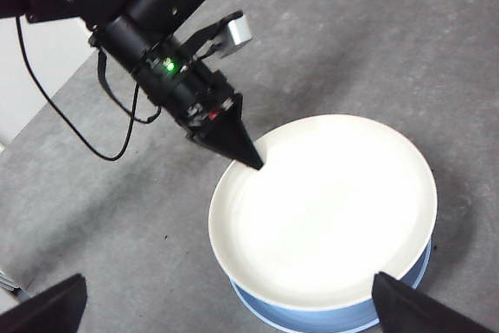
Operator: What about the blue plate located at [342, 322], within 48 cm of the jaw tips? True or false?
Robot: True
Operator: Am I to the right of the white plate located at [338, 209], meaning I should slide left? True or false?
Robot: False
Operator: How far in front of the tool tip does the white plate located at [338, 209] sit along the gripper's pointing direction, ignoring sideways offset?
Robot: Looks like 24.0 cm.
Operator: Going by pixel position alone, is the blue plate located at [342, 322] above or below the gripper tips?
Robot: The blue plate located at [342, 322] appears below the gripper tips in the picture.
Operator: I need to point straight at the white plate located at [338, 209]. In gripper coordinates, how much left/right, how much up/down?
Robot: Go 10.5 cm to the right and 8.0 cm down.
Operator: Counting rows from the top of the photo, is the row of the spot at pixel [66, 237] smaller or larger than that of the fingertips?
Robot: The row number is smaller for the spot at pixel [66, 237].
